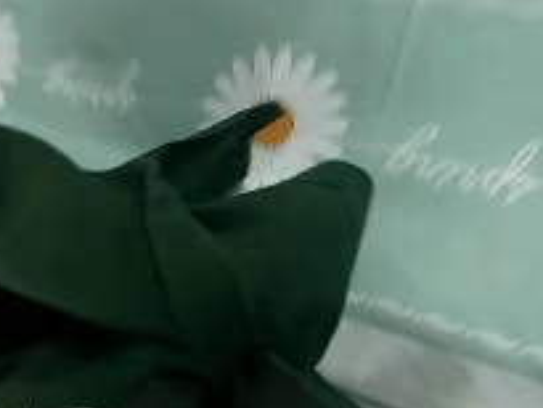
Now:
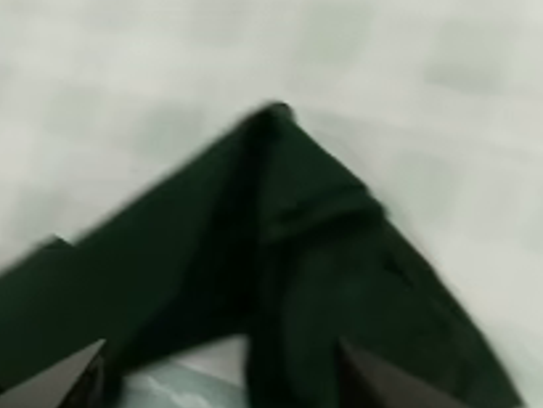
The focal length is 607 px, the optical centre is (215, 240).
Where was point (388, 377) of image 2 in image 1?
on the gripper
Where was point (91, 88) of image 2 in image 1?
out of view
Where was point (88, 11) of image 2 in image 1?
out of view
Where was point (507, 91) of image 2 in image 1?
out of view
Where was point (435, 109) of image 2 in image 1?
out of view
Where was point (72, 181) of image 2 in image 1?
out of view
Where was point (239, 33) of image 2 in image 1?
out of view
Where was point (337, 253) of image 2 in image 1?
out of view
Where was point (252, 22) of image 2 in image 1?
out of view
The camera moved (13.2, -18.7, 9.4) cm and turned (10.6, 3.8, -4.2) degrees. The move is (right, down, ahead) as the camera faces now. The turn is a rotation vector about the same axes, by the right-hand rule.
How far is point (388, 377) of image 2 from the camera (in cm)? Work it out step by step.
Match in image 1: it moves with the camera, so can't triangulate
Depth: about 16.2 cm
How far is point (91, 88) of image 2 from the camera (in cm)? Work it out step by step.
Match in image 1: out of view, so can't triangulate
Depth: about 40.5 cm
